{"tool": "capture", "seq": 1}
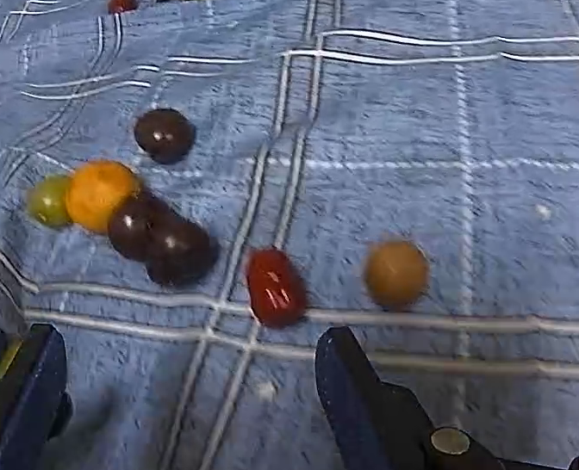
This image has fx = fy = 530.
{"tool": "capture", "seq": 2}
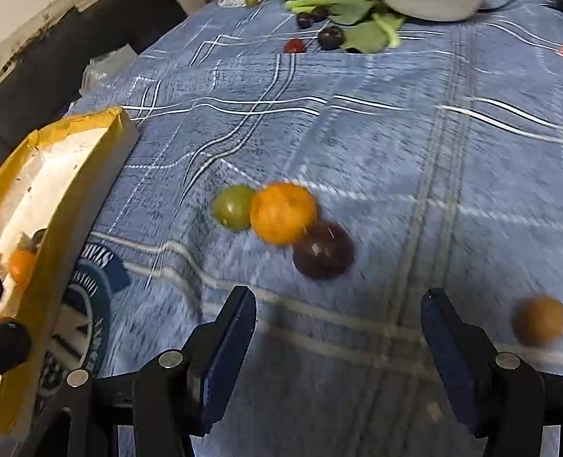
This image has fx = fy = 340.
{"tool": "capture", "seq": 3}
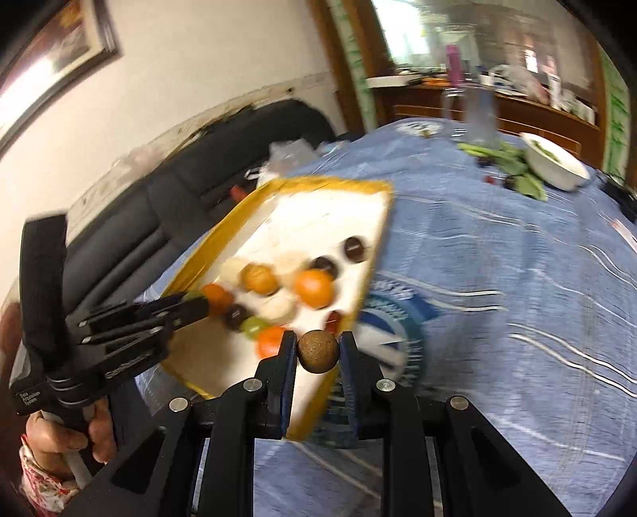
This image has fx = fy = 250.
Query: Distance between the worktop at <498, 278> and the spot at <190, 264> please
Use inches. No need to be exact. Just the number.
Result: 13
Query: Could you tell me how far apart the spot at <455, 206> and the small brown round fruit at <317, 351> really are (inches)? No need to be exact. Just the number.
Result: 11
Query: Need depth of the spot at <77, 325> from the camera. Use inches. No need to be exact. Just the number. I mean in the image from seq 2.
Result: 7
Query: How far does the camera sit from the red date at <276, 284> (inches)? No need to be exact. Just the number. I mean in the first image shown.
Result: 7
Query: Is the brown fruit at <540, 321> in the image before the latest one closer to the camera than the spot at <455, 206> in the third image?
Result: Yes.
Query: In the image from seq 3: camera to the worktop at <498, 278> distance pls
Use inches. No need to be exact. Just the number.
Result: 7
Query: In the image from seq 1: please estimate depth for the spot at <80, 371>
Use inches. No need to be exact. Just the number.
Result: 7
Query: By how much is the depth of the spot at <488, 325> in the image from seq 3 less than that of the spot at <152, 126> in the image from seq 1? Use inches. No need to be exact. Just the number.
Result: 3
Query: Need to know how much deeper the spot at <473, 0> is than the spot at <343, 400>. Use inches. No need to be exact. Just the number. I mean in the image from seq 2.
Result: 4
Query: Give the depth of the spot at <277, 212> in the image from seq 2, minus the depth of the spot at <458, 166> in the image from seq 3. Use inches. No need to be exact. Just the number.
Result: -7
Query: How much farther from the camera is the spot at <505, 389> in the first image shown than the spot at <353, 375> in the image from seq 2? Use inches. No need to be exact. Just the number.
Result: 1
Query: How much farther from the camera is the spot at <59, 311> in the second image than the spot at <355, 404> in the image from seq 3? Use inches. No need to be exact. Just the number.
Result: 5
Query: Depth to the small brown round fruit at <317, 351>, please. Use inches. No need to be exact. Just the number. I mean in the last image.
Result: 4
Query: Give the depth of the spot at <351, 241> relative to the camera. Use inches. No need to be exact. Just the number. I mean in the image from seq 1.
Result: 8
